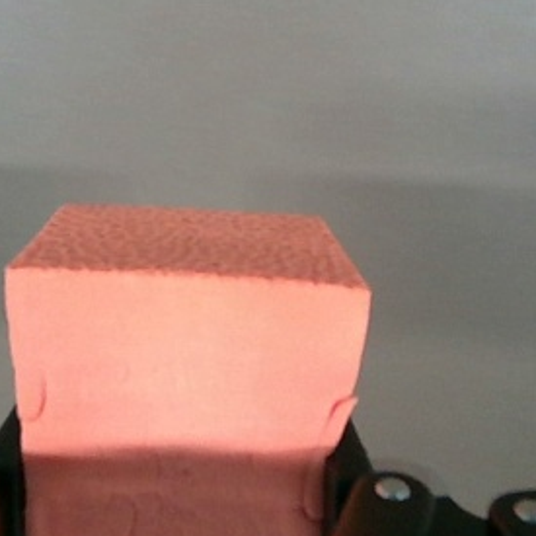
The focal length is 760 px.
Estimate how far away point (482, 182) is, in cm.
33.5
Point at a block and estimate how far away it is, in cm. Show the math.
Position in the image: (190, 342)
Opposite edges: (20, 412), (349, 412)
Size in pixels = 349 − 20 = 329 px
Physical size ≈ 5.2 cm
Distance from the camera = focal length × physical size / size in pixels = 760 × 5.2 / 329 = 12.0 cm
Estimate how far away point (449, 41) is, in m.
0.326
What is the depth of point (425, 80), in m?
0.329
